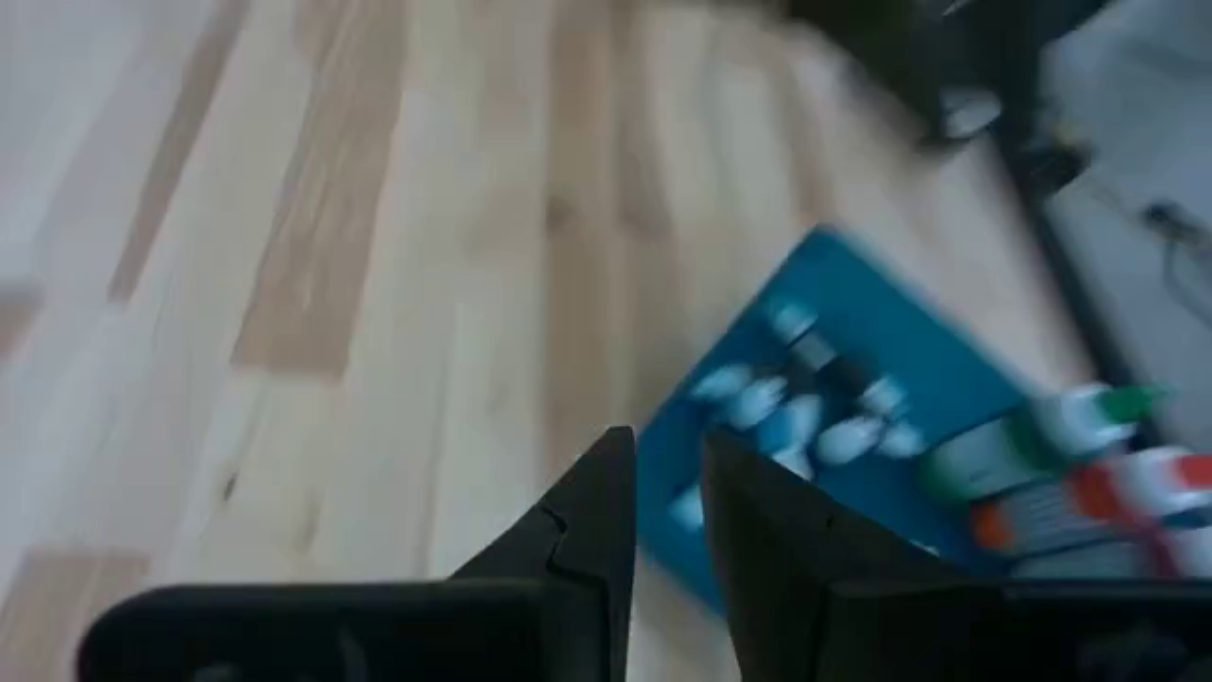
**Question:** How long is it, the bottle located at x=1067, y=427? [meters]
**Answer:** 0.110

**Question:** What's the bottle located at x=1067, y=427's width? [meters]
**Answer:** 0.034

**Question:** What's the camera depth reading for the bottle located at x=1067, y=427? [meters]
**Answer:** 0.269

